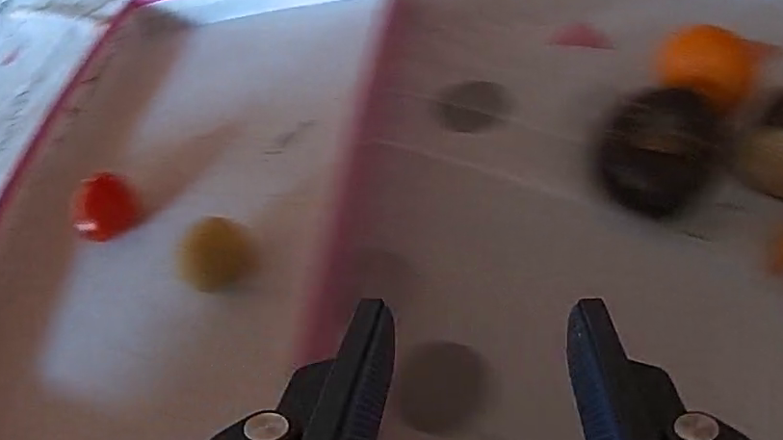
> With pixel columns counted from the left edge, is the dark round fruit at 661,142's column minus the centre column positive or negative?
positive
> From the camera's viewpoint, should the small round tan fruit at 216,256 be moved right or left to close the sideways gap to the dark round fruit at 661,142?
right
